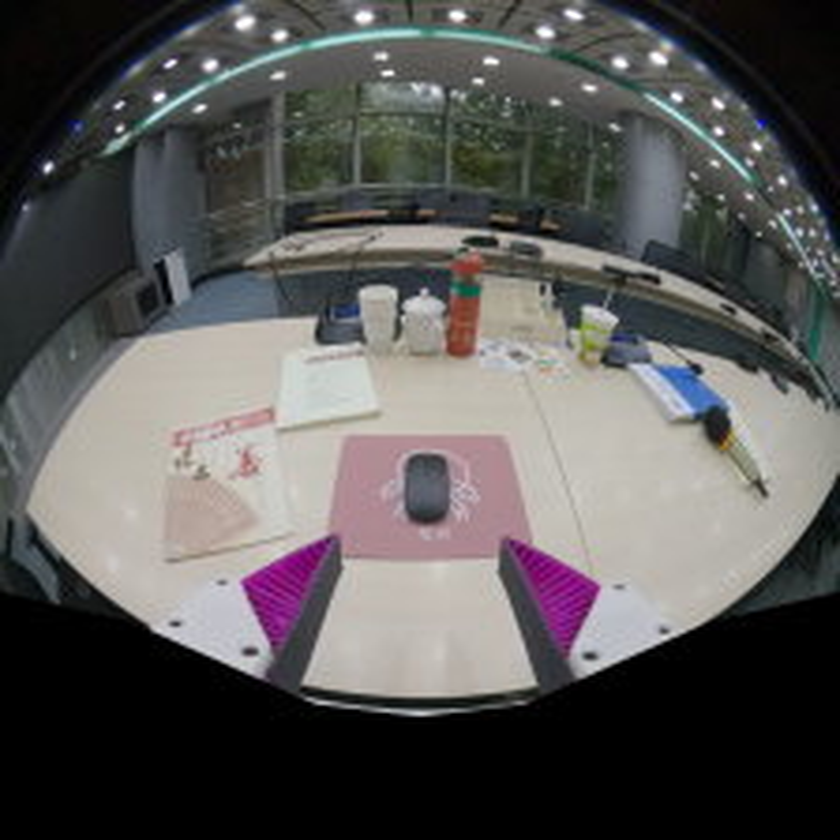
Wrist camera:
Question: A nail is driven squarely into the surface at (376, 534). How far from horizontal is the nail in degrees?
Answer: 89 deg

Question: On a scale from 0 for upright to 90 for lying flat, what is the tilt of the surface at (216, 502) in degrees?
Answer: 88 deg

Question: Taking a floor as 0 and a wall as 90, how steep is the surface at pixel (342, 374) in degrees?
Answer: 2 deg

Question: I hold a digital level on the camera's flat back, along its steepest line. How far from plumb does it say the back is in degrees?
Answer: 42 deg

